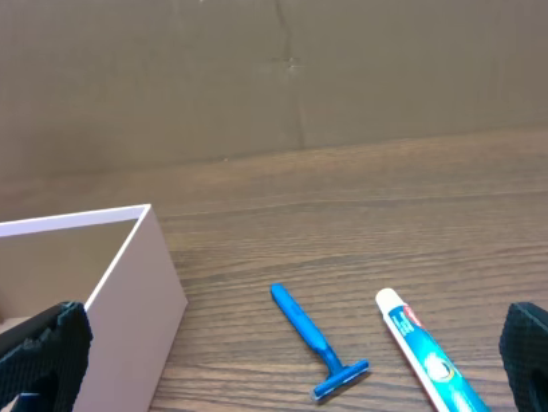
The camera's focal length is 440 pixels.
If the camera pans steadily, which direction, left or right, keeps the toothpaste tube in view the longest?

Right

Placing a thin print of this photo face up on a lightbox and looking down, which side would the toothpaste tube appear on: right or left?

Right

